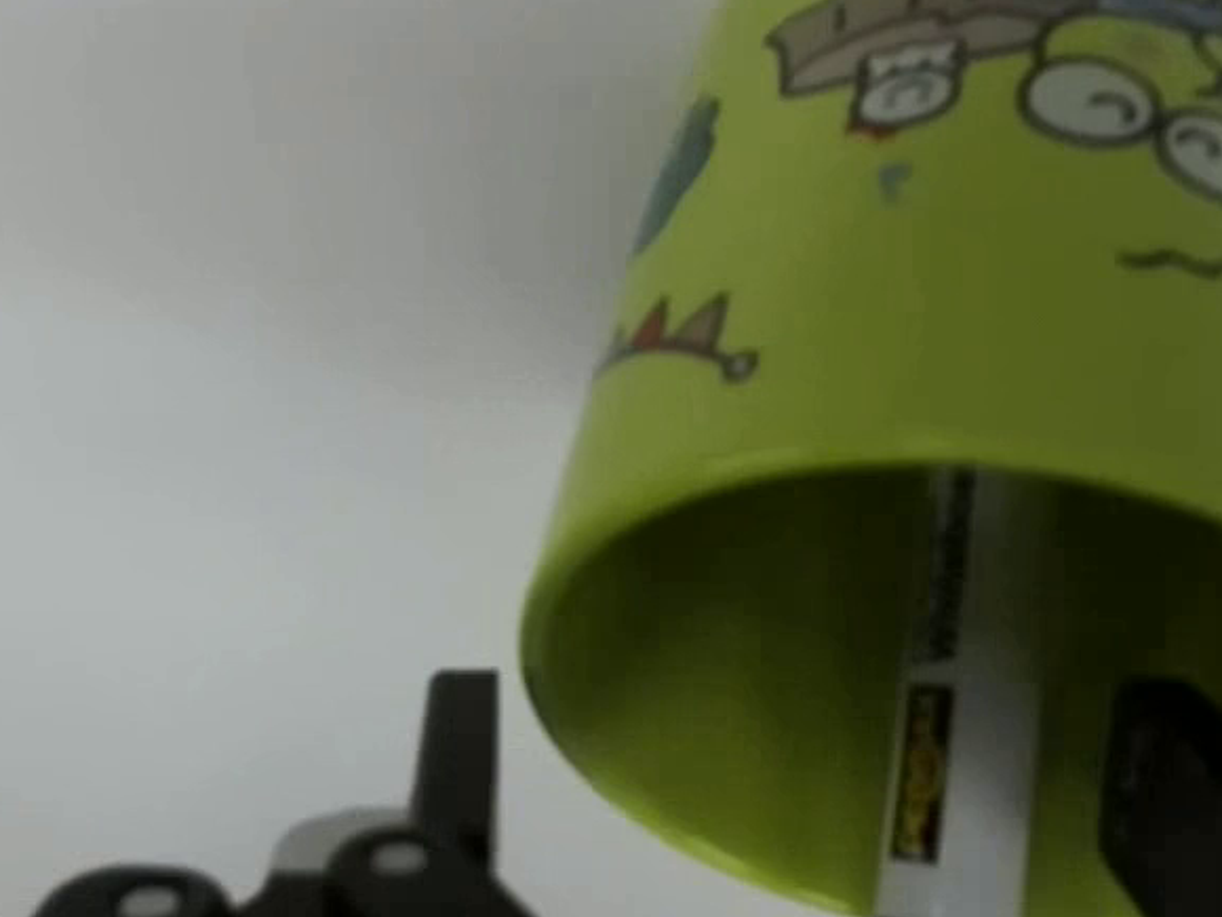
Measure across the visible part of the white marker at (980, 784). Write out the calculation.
Real size ≈ 1.5 cm
Edge pixels: (891, 776), (1034, 789)
Size in the image = √((1034 − 891)² + (789 − 776)²) = 144 px
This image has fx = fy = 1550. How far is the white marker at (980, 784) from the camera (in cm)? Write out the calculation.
Distance from the camera = focal length × real size ÷ size in the image = 1550 × 1.5 ÷ 144 = 16.1 cm
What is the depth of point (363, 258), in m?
0.252
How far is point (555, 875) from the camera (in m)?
0.429
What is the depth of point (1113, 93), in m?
0.132
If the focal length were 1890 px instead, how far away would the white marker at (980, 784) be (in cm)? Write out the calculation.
Distance from the camera = focal length × real size ÷ size in the image = 1890 × 1.5 ÷ 144 = 19.7 cm
